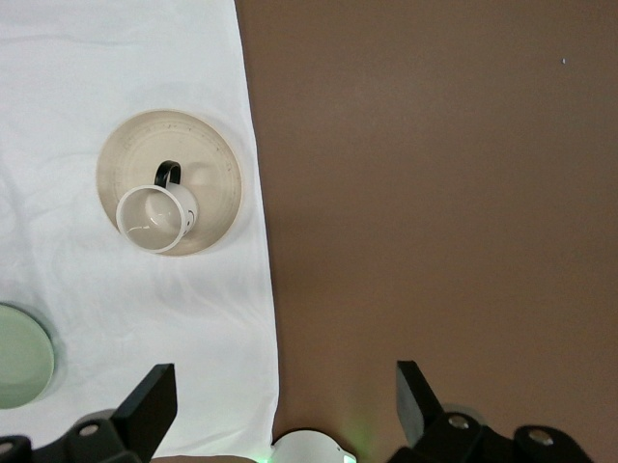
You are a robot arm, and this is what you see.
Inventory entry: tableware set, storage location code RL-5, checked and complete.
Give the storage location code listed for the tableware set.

The storage location code for the tableware set is RL-5.

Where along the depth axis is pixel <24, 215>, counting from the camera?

24 inches.

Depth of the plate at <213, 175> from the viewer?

23 inches.

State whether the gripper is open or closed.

It is open.

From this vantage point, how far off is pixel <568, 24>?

21 inches.

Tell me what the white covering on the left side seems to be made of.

It seems to be made of fabric, as it has soft creases and wrinkles.

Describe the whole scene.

A white mug with a black handle rests on a round beige plate, which sits on a white cloth. Part of a round green dish shows at the left edge, and a plain brown surface fills the right side. Two black gripper fingers reach in from the bottom of the view.

